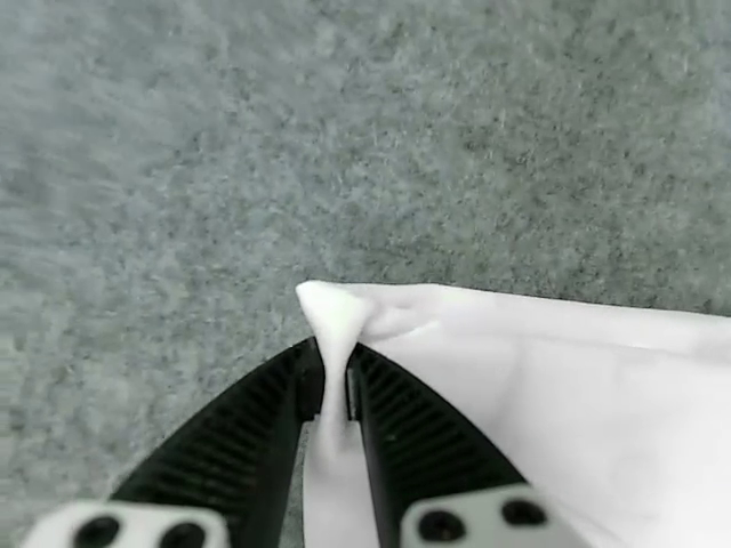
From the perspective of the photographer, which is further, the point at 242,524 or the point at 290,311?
the point at 290,311

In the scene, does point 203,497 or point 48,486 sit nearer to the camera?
point 203,497

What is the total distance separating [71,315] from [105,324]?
1.1 cm

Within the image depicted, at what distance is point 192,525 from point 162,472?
14 mm

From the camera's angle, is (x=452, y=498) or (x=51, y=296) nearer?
(x=452, y=498)

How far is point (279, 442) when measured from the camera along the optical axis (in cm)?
9.4

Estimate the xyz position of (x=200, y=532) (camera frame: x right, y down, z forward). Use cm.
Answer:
(-2.1, 3.7, 7.3)

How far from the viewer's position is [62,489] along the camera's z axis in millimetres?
168

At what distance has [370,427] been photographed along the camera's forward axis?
0.10m

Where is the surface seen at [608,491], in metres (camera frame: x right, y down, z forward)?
(0.070, 0.061, 0.141)

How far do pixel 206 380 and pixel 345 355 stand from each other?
6.8cm

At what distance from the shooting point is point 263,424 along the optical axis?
0.10 metres

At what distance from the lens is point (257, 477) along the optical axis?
84mm

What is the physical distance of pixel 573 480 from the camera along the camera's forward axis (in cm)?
14.0

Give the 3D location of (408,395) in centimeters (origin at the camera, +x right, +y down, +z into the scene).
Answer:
(1.2, 2.6, 10.5)

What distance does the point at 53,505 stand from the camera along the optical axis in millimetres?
168

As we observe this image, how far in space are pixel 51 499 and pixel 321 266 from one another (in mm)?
115

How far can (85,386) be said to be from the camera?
166 millimetres

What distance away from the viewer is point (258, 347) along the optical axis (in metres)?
0.17
